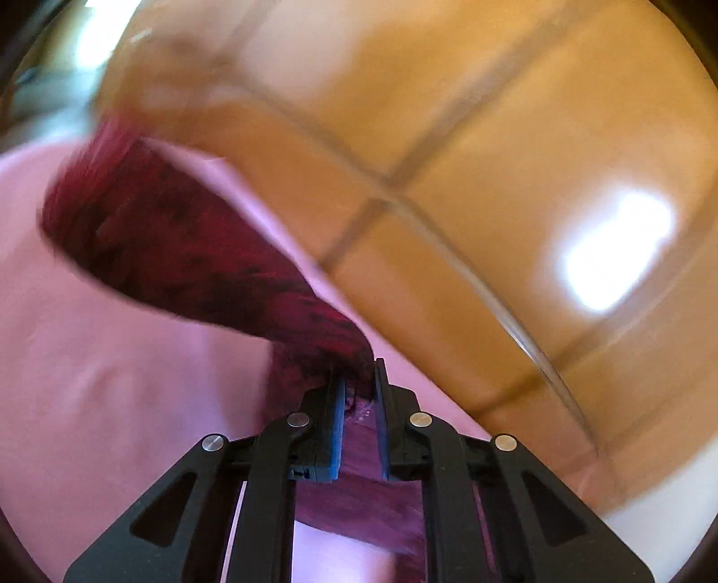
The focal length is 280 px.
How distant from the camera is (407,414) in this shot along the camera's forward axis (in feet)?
0.27

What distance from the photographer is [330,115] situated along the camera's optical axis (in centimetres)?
33.2

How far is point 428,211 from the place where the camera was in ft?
1.15

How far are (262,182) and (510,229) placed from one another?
0.38 metres

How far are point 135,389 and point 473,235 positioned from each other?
0.41 metres

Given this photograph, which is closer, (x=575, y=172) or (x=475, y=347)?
(x=575, y=172)

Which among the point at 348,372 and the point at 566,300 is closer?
the point at 348,372

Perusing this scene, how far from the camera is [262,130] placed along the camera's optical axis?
36.1 centimetres

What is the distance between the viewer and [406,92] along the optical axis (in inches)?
11.48

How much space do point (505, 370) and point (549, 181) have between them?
310mm

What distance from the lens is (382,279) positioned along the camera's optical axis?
0.41m

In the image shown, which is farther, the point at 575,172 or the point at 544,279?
the point at 544,279

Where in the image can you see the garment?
(180, 242)

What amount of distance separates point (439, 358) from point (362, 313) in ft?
0.49

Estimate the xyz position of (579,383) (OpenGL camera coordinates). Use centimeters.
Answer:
(41.4, -15.7, -38.0)

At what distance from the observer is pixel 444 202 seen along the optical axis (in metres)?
0.34

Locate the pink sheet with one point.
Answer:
(90, 404)

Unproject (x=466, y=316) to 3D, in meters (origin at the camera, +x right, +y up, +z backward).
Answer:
(0.162, -0.024, -0.395)

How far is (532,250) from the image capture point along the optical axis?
33.0 centimetres
